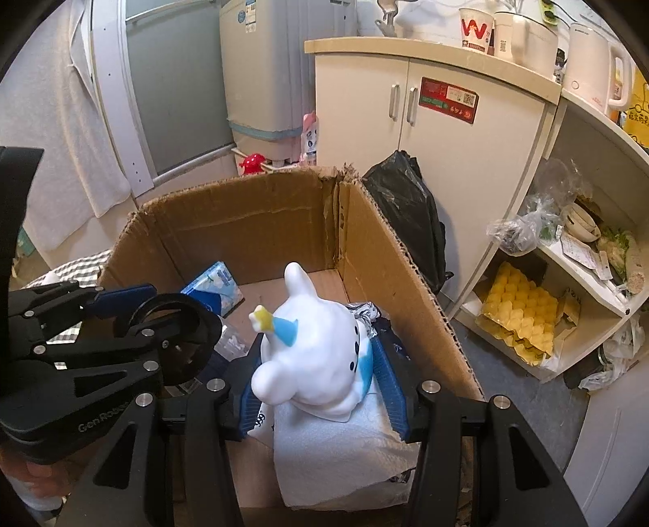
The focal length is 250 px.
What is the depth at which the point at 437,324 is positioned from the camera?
0.12 meters

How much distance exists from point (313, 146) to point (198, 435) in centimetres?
95.6

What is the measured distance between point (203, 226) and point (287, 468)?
0.758 ft

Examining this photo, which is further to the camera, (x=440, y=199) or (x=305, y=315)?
(x=440, y=199)

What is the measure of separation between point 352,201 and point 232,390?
0.19 m

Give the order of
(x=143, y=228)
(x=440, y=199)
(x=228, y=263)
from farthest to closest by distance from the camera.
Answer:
(x=440, y=199)
(x=228, y=263)
(x=143, y=228)

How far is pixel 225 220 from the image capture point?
0.24 meters

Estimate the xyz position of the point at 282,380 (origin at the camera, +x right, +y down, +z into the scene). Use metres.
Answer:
(-0.013, 0.036, 0.071)

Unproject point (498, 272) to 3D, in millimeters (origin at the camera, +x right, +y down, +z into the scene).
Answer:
(615, 26, 735)

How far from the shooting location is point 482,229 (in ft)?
1.79

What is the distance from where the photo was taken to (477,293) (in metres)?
0.75

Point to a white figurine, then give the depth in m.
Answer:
(320, 362), 0.078 m

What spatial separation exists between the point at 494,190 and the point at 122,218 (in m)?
1.46

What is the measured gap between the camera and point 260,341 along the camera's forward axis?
95mm

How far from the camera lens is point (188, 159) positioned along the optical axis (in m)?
1.08

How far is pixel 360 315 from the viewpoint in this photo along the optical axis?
14.1 centimetres

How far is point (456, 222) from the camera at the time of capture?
59.8 centimetres

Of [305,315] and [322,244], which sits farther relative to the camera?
[322,244]
